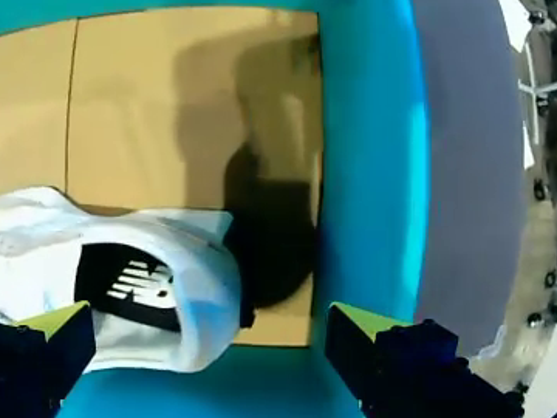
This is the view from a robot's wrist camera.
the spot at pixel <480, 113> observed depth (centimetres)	26.7
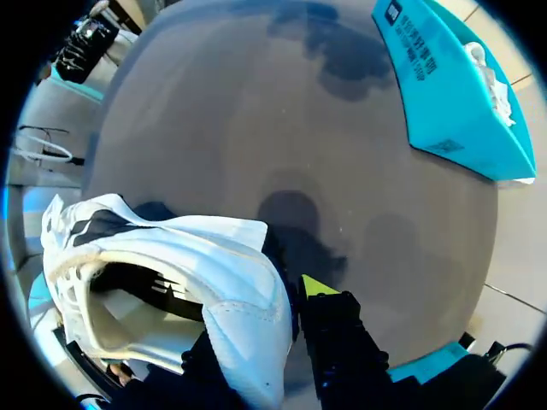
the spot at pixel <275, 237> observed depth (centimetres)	19.9
